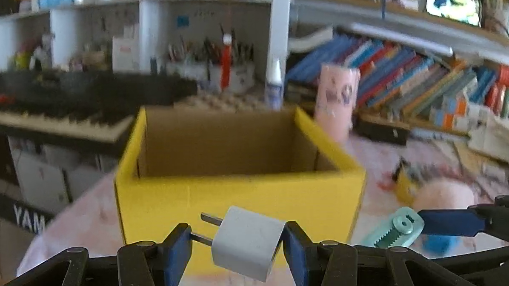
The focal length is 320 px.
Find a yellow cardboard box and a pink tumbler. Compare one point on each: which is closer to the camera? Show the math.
Yellow cardboard box: pixel (187, 163), depth ≈ 48.0 cm
Pink tumbler: pixel (338, 82), depth ≈ 62.0 cm
Comparison: 48.0 < 62.0
Closer to the camera: yellow cardboard box
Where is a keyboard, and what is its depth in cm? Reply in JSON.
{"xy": [85, 111], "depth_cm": 71.6}
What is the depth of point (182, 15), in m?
1.037
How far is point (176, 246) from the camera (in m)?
0.111
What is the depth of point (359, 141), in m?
0.685
